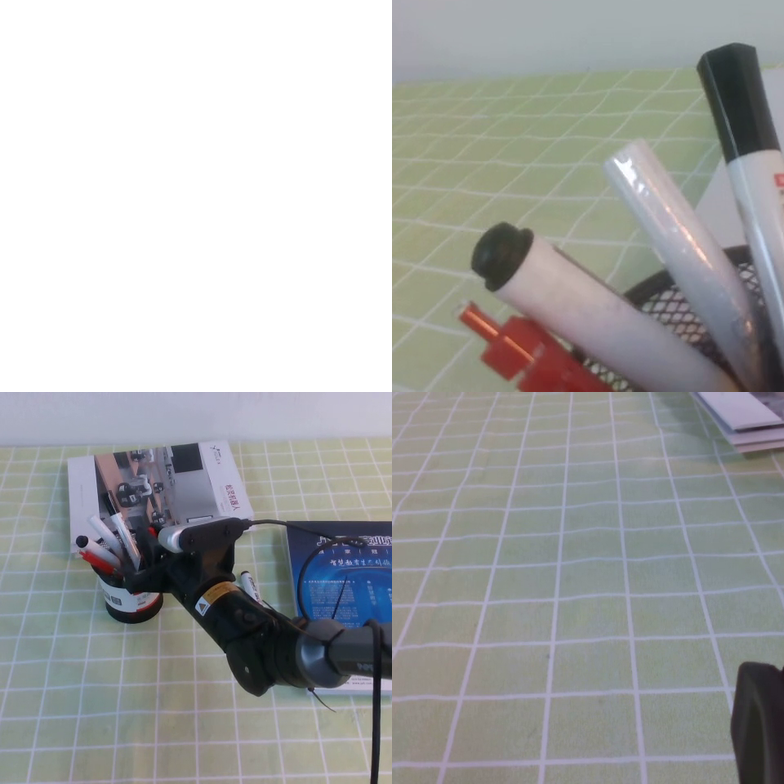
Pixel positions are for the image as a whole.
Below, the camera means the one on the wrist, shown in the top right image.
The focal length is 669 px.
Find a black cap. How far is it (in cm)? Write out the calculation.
Position in the image: (749, 149)
Opposite edges: (723, 47), (751, 151)
Apparent size = √((751 − 723)² + (151 − 47)²) = 108 px
Real size ≈ 2.8 cm
Distance from the camera = focal length × real size / apparent size = 669 × 2.8 / 108 = 17.3 cm
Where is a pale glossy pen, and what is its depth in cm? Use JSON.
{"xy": [665, 226], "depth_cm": 14.6}
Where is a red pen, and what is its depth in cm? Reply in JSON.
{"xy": [521, 347], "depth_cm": 13.3}
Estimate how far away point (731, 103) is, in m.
0.17
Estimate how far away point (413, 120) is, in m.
0.70
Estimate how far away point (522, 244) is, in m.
0.13
